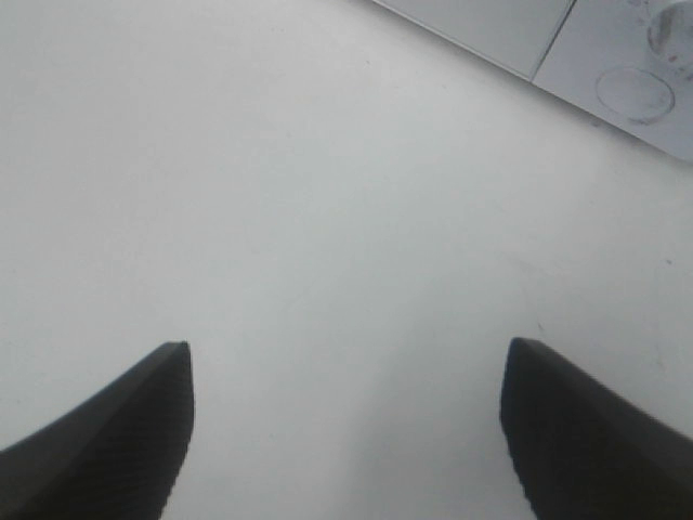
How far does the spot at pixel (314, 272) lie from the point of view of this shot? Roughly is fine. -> About 29 cm.
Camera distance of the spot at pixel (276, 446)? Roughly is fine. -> About 27 cm.
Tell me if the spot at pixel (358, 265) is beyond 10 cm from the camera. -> Yes.
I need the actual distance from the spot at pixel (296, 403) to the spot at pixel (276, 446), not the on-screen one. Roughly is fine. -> About 2 cm.
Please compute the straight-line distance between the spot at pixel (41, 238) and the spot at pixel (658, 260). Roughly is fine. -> About 34 cm.
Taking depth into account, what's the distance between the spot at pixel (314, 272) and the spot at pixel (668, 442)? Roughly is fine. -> About 22 cm.
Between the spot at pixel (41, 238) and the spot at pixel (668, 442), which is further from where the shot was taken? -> The spot at pixel (41, 238).
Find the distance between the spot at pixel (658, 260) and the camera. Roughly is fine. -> About 29 cm.
